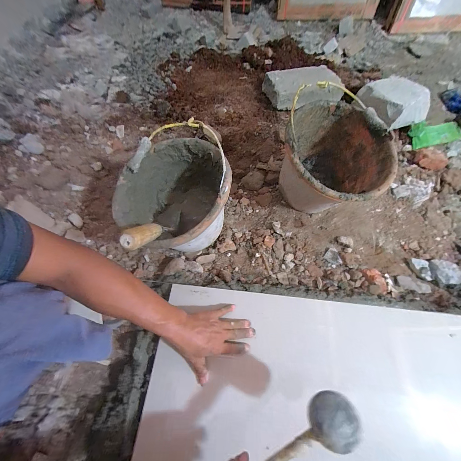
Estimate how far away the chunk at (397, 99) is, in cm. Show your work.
Edge pixels: (356, 95), (430, 95)
Actual size ≈ 30.1 cm
Size in pixels = 430 - 356 = 74 px
Focal length ≈ 200 px
Distance from the camera = focal length * actual size / size in pixels = 200 * 30.1 / 74 = 81.4 cm
